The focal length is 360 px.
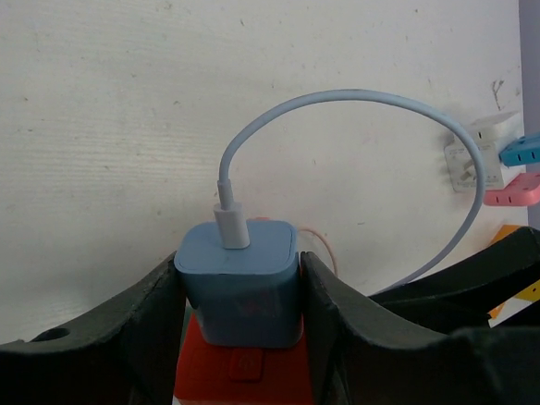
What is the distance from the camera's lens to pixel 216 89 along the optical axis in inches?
10.52

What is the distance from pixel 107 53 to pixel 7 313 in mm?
163

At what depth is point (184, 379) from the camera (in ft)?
0.432

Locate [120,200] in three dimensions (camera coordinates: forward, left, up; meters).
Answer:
(0.228, 0.095, 0.002)

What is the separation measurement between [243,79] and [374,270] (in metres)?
0.224

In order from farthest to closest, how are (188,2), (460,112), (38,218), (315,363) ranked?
(460,112), (188,2), (38,218), (315,363)

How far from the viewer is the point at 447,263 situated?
17.49 inches

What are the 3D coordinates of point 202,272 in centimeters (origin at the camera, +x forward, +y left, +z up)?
(11.9, 2.2, -2.3)

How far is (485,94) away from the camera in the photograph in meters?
0.509

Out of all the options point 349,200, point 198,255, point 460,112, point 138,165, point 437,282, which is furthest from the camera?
point 460,112

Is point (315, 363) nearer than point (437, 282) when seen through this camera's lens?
Yes

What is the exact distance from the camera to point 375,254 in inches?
14.48

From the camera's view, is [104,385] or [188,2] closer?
[104,385]

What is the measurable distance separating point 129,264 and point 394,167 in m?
0.283

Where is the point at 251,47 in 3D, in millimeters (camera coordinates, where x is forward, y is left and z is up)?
(285, 15, 124)

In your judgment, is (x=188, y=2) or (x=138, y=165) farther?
(x=188, y=2)

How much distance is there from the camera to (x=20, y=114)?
0.648 feet

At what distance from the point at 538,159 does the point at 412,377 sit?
16.11 inches

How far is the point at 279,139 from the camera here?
0.300 meters

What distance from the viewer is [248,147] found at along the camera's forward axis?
282 mm

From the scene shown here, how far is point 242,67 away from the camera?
28.0 cm

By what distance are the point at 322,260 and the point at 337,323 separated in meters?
0.251

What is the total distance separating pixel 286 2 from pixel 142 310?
298 mm
